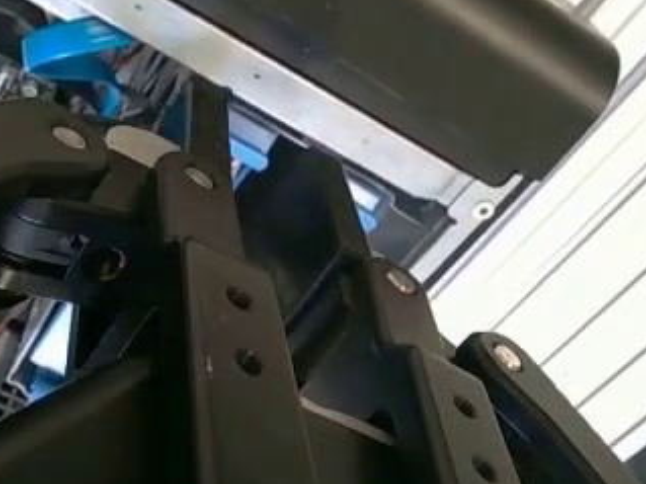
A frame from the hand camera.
Relative to the camera, point (337,426) sits at a depth of 97 mm.
Measured from the camera, point (422,197) is 187 mm away.
From the lens, point (209,410) is about 77 mm away.
Comparing point (482,466) with point (436,213), the object at greater depth is point (436,213).
The depth of point (638,102) is 363 mm.
The camera sees point (622,13) at a depth of 338 mm.
The real-world distance between point (436,213) and point (422,197) is approximately 14 mm.
